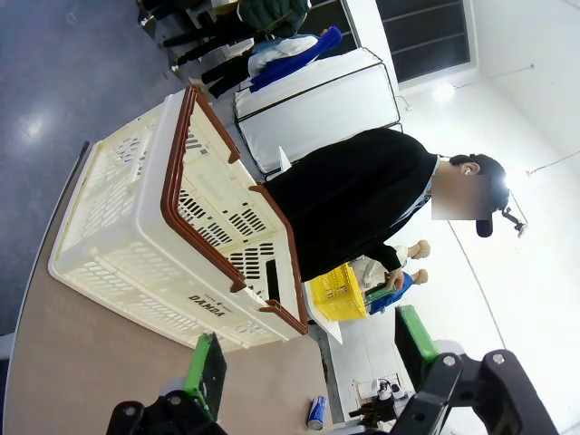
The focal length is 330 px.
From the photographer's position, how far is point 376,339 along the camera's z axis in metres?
3.566

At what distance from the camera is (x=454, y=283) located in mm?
3272

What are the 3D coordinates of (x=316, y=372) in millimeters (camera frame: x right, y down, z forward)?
(82, 559, 1245)

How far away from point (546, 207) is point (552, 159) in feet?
2.404

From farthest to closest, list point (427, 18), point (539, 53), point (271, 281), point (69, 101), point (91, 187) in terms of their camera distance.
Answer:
1. point (427, 18)
2. point (539, 53)
3. point (69, 101)
4. point (271, 281)
5. point (91, 187)

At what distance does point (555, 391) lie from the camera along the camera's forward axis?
236.5 cm

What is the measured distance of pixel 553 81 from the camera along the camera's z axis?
106.22 inches

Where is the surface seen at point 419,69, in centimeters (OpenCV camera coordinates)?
(189.3, -255.9, 437.1)

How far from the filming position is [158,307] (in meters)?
0.412

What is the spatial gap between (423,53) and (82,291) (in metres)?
5.200

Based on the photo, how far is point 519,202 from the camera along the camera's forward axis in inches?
127.50

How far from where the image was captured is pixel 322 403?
99.7 cm

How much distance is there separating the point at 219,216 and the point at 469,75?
522.5cm

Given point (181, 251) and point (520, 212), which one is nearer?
point (181, 251)

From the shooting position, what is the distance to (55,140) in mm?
983

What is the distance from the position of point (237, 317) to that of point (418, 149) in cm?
73.6

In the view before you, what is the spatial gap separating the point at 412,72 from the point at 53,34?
478.1 cm

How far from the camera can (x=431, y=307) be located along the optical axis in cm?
327.4

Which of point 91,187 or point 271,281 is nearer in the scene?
point 91,187

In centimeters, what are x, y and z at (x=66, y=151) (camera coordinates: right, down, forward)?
(-90.5, -32.7, 103.7)

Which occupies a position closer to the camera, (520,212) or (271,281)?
(271,281)

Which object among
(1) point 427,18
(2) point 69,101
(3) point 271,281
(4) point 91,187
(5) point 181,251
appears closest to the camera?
(5) point 181,251

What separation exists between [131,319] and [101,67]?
153.0 centimetres
